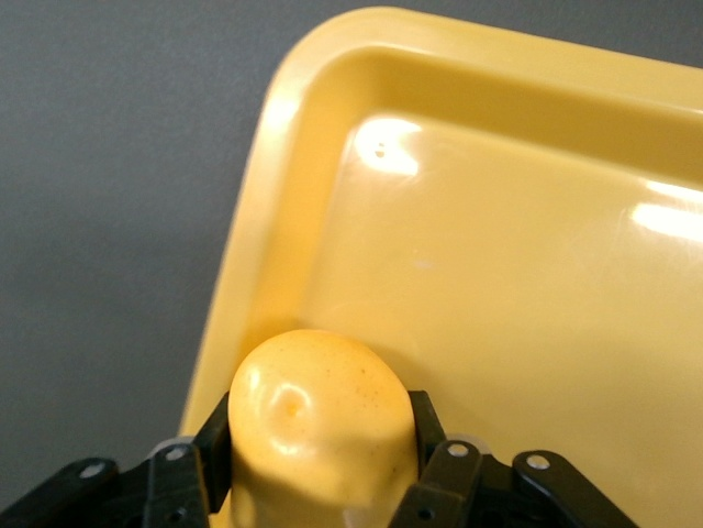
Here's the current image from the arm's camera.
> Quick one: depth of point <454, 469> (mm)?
~106 millimetres.
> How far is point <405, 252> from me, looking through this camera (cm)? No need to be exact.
~17 centimetres.
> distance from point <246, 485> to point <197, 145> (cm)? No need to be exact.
~14 centimetres.
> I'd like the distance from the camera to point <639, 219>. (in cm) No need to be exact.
~15 centimetres.
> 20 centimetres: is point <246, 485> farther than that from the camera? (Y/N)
N.
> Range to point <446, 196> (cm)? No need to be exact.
~16 centimetres.
